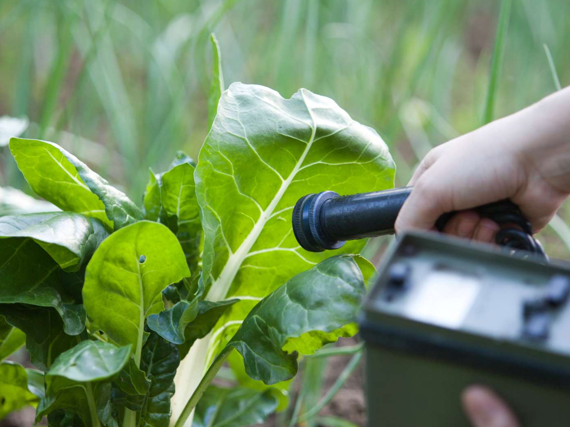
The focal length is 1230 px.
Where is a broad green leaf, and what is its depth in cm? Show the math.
Pixel: (272, 184)
Edge pixels: (211, 351), (323, 98)
Size in the image = sqrt((323 - 211)^2 + (351 - 98)^2) = 277 px
Physical size: about 22.0 cm
Depth = focal length * physical size / size in the image = 1230 * 22.0 / 277 = 97.7 cm
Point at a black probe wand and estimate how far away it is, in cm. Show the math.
Pixel: (382, 214)
Edge pixels: (294, 216), (531, 226)
Size in the image = sqrt((531 - 294)^2 + (226 - 216)^2) = 237 px
Physical size: about 18.0 cm
Depth = focal length * physical size / size in the image = 1230 * 18.0 / 237 = 93.4 cm
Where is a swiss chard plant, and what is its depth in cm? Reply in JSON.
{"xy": [165, 310], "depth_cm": 93.5}
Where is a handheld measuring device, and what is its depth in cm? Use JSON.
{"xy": [517, 348], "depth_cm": 74.7}
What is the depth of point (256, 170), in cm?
97.3
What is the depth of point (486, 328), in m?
0.759
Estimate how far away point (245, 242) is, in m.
0.996
